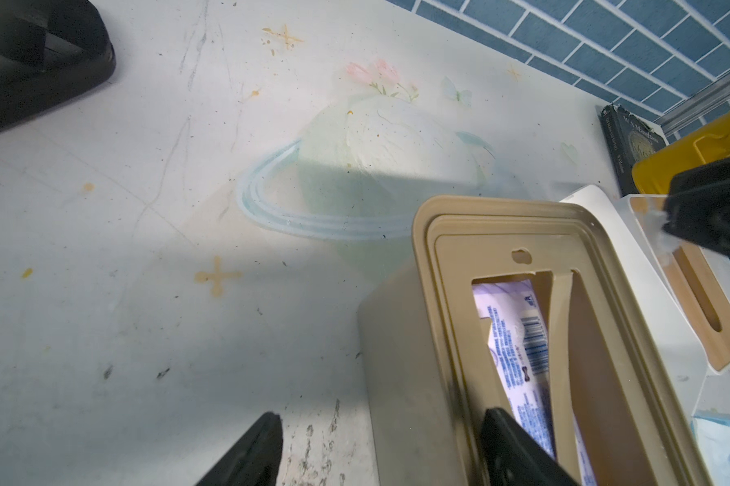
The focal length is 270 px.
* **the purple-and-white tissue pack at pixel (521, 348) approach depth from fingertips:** 3.1 cm.
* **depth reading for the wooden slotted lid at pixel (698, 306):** 27.1 cm.
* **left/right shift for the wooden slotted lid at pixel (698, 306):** 31.4 cm right.
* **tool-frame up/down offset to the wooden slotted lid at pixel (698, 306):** 7.3 cm down.
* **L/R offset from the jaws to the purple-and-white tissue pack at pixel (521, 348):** 6.3 cm right.
